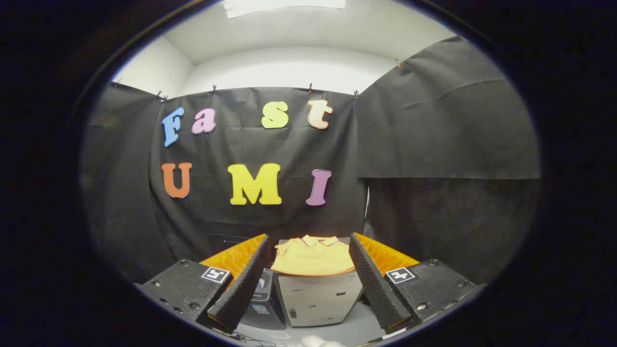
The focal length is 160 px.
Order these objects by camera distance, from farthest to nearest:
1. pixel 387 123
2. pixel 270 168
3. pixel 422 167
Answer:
1. pixel 270 168
2. pixel 387 123
3. pixel 422 167

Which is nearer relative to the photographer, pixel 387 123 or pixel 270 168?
pixel 387 123

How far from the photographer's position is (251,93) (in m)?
0.99

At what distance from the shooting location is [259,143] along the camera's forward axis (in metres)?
1.01

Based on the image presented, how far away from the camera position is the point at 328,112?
1.11 meters

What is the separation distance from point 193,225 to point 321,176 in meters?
1.14

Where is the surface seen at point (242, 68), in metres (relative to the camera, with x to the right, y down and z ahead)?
(-0.650, -1.140, 0.971)

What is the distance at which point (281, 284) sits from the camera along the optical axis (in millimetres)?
450

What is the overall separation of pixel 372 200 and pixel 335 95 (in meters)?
1.00

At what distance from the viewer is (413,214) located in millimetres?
667

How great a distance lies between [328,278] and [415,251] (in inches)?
19.69

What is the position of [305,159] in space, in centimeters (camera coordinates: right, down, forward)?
(-5.0, -13.0, 108.5)

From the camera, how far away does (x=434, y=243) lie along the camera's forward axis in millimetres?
496

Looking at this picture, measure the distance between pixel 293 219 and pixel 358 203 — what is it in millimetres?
496

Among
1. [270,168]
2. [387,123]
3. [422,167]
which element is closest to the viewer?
[422,167]

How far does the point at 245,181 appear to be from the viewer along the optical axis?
38.73 inches

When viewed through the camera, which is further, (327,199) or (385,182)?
(327,199)

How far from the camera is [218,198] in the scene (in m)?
0.95

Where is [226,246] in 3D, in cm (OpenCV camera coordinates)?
(-46.8, 44.3, 66.2)

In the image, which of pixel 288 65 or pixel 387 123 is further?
pixel 288 65

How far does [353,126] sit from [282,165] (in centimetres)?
64.1

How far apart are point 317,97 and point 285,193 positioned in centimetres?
89.8

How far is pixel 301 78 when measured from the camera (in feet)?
3.55
